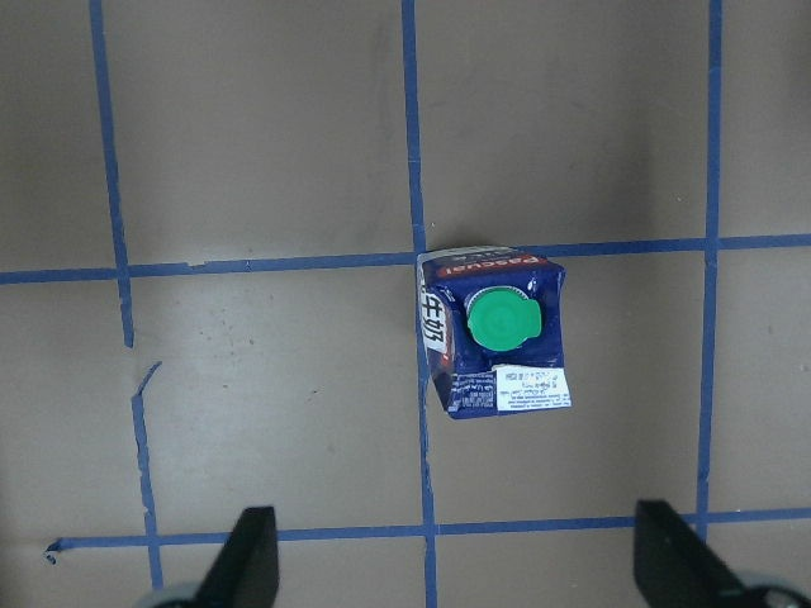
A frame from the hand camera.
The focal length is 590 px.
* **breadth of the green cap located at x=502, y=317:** 0.04 metres
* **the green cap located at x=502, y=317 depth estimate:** 0.29 metres
